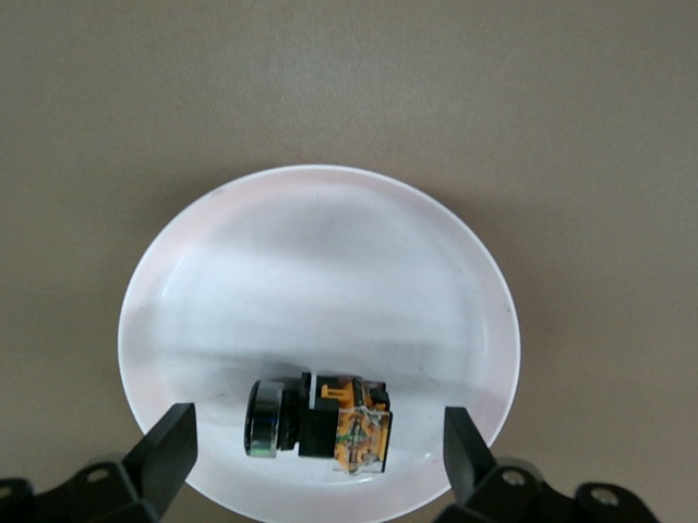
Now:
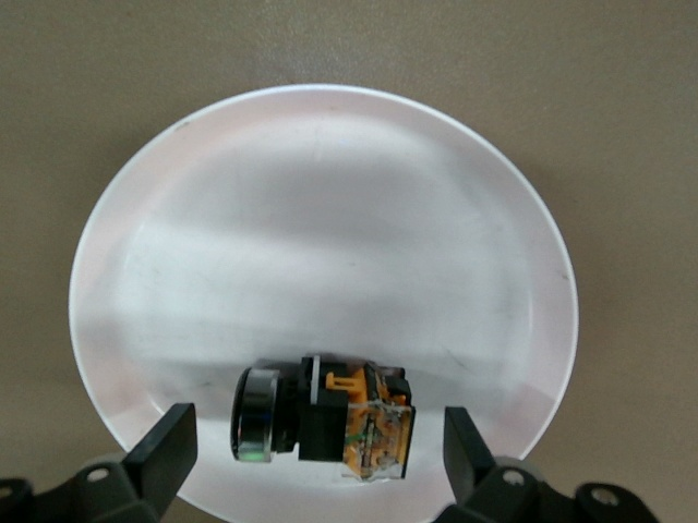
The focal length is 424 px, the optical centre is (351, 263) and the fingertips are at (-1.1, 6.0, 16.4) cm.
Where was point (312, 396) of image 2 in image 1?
[311, 403]
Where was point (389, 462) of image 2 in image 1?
[372, 458]
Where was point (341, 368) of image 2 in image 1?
[334, 382]
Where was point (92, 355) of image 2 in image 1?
[131, 370]
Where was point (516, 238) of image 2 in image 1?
[472, 279]
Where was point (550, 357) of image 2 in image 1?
[500, 375]
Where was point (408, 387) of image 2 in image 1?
[387, 397]
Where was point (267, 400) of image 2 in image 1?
[274, 406]
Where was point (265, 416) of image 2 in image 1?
[272, 420]
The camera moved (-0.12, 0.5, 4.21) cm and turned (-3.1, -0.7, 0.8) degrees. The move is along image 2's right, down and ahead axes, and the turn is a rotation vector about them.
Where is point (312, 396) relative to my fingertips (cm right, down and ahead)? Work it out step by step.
In image 1: (311, 403)
Lens distortion: small
Without the rotation = (311, 403) rotated by (3.1, 0.7, -0.8) degrees = (319, 378)
Shift in y = 378 - 396 = -18 px
Pixels from centre = 378 - 263 = 115 px
Depth = (focal length * move down - pixels from centre * move ahead) / shift = (424 * 0.5 - 115 * 4.21) / (-18) = (212 - 484.15) / (-18) = -272.15 / (-18) = 15.1 cm
Right of the camera = (x - centre x) * depth / focal length = (312 - 351) * 15.1 / 424 = -1.4 cm
Down from the camera = (y - centre y) * depth / focal length = (396 - 263) * 15.1 / 424 = 4.7 cm
Offset = (right, down, depth) - fingertips = (-1.4, 4.7, 15.1) - (-1.1, 6.0, 16.4) = (-0.3, -1.3, -1.3) cm
Between the fingers? maybe
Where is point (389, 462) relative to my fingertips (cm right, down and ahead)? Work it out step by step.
In image 1: (372, 458)
Lens distortion: small
Without the rotation = (372, 458) rotated by (3.1, 0.7, -0.8) degrees = (379, 431)
Shift in y = 431 - 462 = -31 px
Pixels from centre = 431 - 263 = 168 px
Depth = (focal length * move down - pixels from centre * move ahead) / shift = (424 * 0.5 - 168 * 4.21) / (-31) = (212 - 707.28) / (-31) = -495.28 / (-31) = 16.0 cm
Right of the camera = (x - centre x) * depth / focal length = (389 - 351) * 16.0 / 424 = 1.4 cm
Down from the camera = (y - centre y) * depth / focal length = (462 - 263) * 16.0 / 424 = 7.5 cm
Offset = (right, down, depth) - fingertips = (1.4, 7.5, 16.0) - (-1.1, 6.0, 16.4) = (2.5, 1.5, -0.4) cm
Between the fingers? maybe
